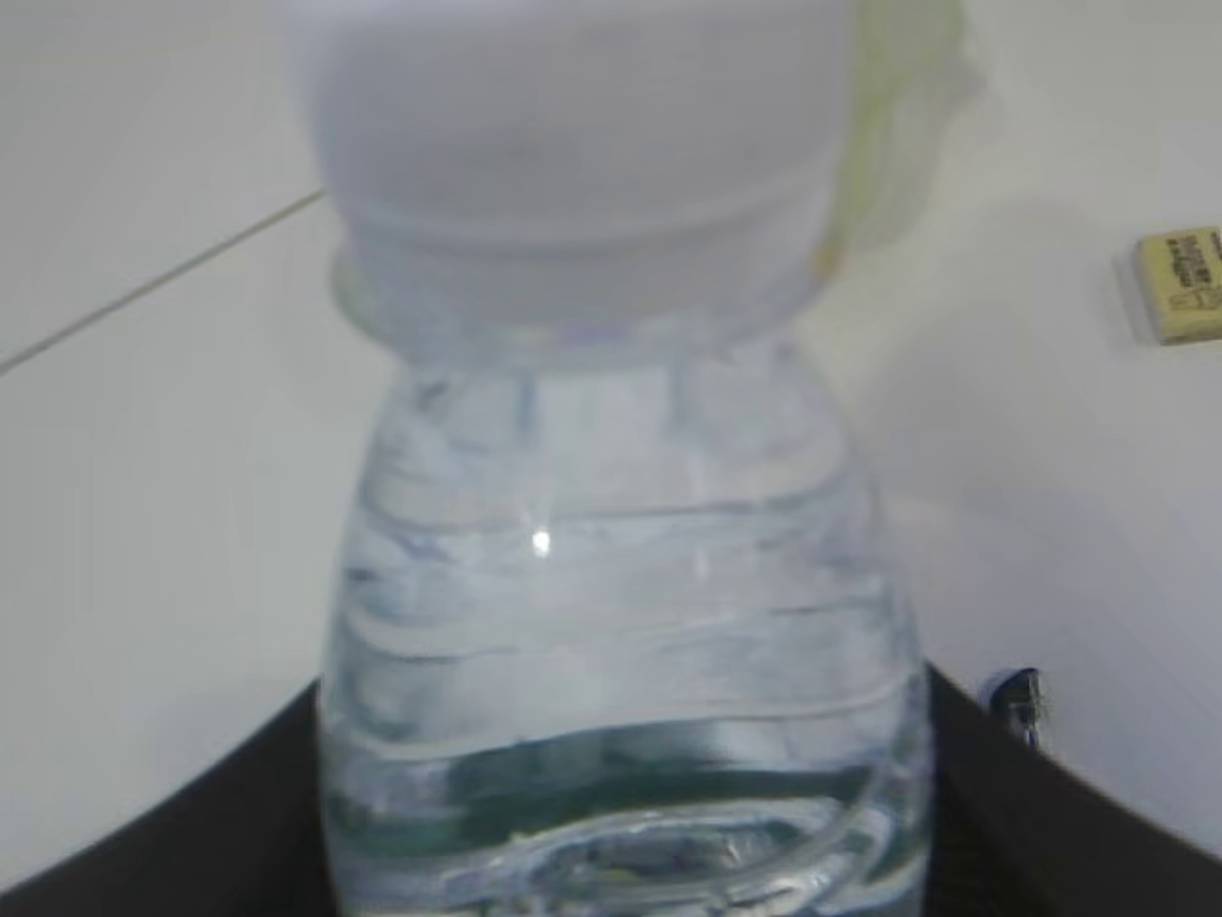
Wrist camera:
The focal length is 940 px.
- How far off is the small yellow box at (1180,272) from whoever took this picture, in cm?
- ~27.5 centimeters
